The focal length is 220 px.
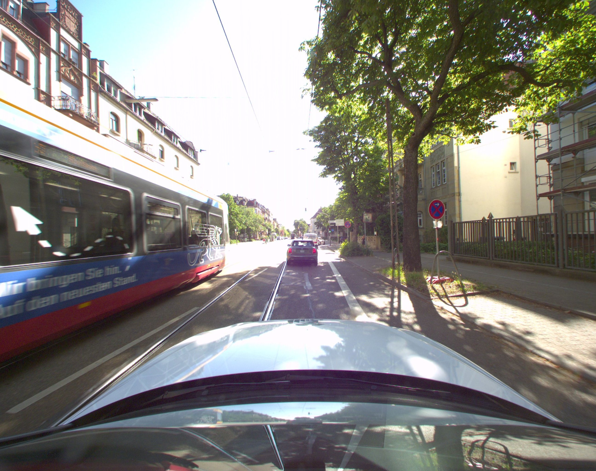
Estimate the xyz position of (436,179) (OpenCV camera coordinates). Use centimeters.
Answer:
(1346, -540, 2229)

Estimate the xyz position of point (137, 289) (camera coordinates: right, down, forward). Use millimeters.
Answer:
(-3202, 1066, 4330)

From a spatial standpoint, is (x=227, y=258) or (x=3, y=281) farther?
(x=227, y=258)

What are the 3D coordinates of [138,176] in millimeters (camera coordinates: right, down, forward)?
(-3277, -1131, 4465)

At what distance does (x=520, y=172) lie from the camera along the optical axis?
19.8m

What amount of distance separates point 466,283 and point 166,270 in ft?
26.2

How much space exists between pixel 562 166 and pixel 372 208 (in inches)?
510

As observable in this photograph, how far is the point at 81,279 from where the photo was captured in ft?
10.5

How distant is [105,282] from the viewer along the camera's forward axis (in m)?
3.60

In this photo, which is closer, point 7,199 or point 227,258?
point 7,199

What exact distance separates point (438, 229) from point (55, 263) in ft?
77.8

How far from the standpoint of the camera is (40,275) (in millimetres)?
2690

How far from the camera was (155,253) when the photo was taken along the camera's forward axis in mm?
4913

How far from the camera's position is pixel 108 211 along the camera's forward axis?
6.48m

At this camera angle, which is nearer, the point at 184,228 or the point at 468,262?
the point at 184,228

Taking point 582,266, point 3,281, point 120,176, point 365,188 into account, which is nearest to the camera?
point 3,281

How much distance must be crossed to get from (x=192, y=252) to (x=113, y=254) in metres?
2.89

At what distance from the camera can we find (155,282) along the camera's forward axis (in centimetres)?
488

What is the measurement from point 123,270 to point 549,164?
18790 mm

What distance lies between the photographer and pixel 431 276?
728 cm

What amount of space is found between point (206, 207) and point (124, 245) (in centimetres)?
332

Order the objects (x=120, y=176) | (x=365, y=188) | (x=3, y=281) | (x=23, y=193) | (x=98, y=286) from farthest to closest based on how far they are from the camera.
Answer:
1. (x=365, y=188)
2. (x=120, y=176)
3. (x=98, y=286)
4. (x=23, y=193)
5. (x=3, y=281)

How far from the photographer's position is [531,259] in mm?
9446
